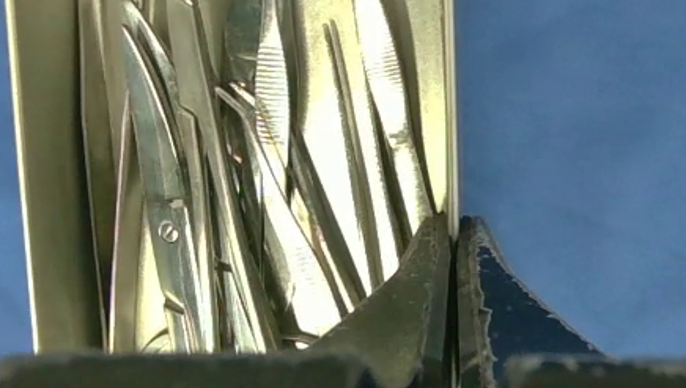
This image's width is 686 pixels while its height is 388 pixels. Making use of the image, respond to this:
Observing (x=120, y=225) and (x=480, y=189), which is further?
(x=480, y=189)

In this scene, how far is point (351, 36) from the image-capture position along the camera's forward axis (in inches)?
6.01

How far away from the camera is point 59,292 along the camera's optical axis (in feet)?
0.549

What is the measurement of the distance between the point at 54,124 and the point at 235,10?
0.047 m

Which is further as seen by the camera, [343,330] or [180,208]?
[180,208]

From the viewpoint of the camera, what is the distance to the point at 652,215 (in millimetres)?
186

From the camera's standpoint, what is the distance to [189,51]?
158mm

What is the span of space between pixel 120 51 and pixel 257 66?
31mm

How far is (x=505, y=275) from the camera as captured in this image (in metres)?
0.105

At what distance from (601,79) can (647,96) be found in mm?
14

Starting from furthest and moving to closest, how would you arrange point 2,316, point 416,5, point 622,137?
point 2,316 > point 622,137 > point 416,5

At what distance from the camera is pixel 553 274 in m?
0.193

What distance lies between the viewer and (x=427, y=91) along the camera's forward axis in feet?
0.501

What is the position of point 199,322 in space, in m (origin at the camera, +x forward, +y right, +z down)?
(0.166, -0.032, 0.029)

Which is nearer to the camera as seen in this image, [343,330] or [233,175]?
[343,330]

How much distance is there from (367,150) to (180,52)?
0.047 meters

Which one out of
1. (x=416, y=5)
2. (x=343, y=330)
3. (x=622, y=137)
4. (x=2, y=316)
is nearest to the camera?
(x=343, y=330)

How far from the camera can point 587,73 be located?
7.11 inches

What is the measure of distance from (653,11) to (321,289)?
0.117m

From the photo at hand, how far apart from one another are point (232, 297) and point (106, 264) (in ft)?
0.101

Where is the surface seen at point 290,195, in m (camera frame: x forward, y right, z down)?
(0.159, -0.011, 0.000)

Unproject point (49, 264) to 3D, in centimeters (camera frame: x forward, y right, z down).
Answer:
(16.5, -6.4, 1.5)

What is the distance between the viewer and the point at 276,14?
6.07 inches
